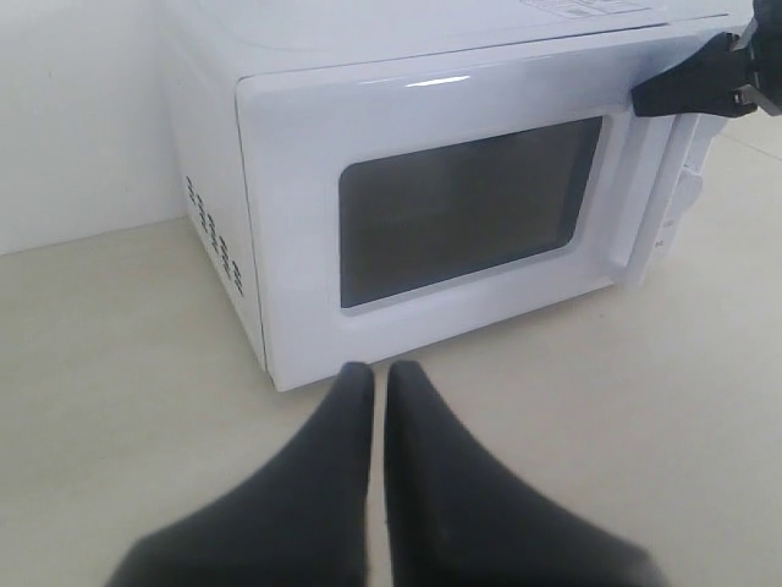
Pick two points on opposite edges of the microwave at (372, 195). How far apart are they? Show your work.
Actual span ≈ 46.5 cm
Edges: (185, 195), (697, 195)
Apparent span = 697 − 185 = 512 px
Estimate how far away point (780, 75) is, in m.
0.330
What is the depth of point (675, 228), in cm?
56.5
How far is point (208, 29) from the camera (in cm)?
39.6
